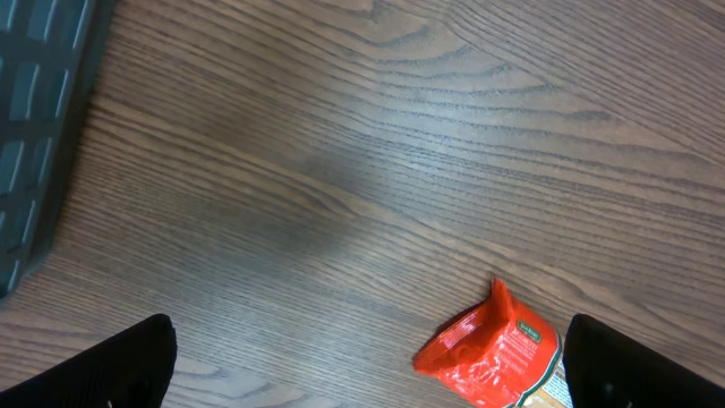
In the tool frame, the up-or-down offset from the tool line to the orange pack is 14.4 cm down.
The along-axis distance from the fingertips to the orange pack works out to 12.1 cm.
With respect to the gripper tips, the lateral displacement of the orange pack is 9.4 cm to the right.
